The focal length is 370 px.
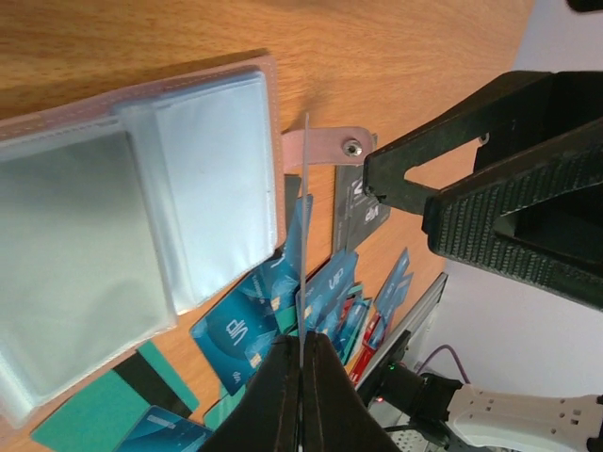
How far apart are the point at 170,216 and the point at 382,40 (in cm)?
18.6

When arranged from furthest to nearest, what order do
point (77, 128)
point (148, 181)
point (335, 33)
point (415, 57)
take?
point (415, 57), point (335, 33), point (148, 181), point (77, 128)

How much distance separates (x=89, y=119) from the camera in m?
0.109

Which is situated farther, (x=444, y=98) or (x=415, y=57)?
(x=444, y=98)

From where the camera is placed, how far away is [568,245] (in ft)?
0.443

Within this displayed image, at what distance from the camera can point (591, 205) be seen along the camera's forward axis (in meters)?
0.130

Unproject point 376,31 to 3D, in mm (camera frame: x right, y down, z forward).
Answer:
(49, -121, 231)

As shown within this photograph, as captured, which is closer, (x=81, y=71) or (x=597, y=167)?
(x=597, y=167)

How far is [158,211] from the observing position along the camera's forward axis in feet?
0.449

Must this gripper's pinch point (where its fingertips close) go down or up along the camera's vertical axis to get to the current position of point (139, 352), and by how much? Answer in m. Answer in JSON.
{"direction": "down", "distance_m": 0.026}

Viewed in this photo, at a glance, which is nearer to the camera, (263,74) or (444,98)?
(263,74)

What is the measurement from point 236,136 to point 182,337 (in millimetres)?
108

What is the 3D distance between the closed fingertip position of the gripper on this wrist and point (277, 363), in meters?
0.022

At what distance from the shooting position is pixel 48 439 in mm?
148

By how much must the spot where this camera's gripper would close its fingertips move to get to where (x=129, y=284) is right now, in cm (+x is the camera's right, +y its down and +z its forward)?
(-6.4, -1.1, 4.3)

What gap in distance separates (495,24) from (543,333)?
602 mm

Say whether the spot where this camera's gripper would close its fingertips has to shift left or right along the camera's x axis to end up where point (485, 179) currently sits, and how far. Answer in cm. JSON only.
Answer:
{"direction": "right", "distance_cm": 4.4}

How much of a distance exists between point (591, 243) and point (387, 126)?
7.48 inches

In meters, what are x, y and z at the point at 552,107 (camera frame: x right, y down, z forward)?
(0.095, -0.043, 0.137)

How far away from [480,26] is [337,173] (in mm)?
274

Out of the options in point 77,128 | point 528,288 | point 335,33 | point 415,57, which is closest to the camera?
point 77,128

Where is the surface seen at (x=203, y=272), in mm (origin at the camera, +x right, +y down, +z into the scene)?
(-43, 22, 168)

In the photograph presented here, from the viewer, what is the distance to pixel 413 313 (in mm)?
662

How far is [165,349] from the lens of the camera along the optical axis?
0.602 ft

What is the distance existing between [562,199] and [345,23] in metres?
0.141

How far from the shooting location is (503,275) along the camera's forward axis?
96 mm

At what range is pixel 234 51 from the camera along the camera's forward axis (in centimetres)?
15.1
